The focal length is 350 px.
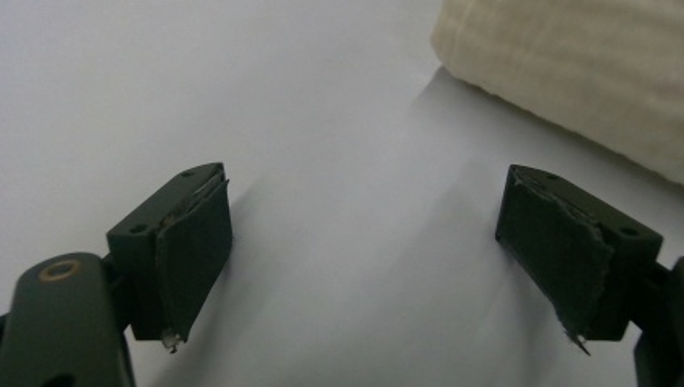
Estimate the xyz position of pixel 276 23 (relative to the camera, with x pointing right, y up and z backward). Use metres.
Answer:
(-0.027, 0.069, -0.141)

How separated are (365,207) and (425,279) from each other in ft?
0.090

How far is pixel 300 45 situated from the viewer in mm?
136

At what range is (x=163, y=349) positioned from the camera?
8.9 centimetres

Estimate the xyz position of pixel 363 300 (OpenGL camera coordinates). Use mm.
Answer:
(6, -29, -96)

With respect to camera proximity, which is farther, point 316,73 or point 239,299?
point 316,73

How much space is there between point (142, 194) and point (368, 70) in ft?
0.289

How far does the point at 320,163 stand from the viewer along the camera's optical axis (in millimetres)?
114

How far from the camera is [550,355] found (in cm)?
9.1

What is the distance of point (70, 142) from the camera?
117 millimetres

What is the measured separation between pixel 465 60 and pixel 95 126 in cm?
12.9

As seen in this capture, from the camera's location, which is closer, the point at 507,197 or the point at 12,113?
the point at 507,197

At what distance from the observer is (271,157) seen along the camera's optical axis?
0.115m

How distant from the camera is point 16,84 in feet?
0.416

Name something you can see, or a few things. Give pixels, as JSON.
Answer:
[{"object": "cloth", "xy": [581, 73]}]

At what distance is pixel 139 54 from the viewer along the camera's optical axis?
13.4cm

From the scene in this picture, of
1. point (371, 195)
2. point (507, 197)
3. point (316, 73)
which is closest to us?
point (507, 197)

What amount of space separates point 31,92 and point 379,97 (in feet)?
0.413
